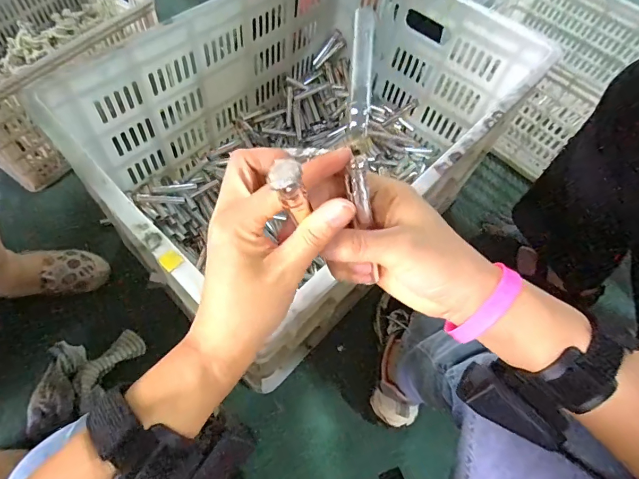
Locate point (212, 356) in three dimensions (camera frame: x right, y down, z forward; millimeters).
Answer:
(-59, 63, 214)

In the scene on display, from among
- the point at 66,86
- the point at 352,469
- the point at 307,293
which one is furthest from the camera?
the point at 352,469

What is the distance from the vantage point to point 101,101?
56.7 cm

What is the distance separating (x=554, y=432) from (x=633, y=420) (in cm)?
5.0

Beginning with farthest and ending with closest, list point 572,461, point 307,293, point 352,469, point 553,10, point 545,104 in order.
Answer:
1. point 553,10
2. point 545,104
3. point 352,469
4. point 307,293
5. point 572,461

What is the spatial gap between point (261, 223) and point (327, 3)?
0.75 meters

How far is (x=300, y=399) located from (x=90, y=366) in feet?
1.23

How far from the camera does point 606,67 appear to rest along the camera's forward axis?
1.02m

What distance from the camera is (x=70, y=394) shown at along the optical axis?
0.66 metres

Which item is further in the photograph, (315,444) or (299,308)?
(315,444)

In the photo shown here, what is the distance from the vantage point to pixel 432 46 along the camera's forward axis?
29.97 inches

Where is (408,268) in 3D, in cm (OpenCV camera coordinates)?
(5.3, 1.8, 24.6)

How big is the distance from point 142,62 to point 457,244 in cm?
55.1

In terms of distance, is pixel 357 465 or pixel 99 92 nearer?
pixel 99 92

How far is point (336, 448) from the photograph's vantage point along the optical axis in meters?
0.70

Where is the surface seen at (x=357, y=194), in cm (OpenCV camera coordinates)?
(2.3, -2.9, 24.9)

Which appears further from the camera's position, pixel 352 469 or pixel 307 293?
pixel 352 469

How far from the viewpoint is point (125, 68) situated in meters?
0.56

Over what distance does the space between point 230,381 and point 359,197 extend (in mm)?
133

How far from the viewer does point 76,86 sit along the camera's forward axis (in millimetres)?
523

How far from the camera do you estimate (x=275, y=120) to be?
915mm

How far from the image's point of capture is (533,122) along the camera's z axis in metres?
0.93

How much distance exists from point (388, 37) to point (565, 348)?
0.74m
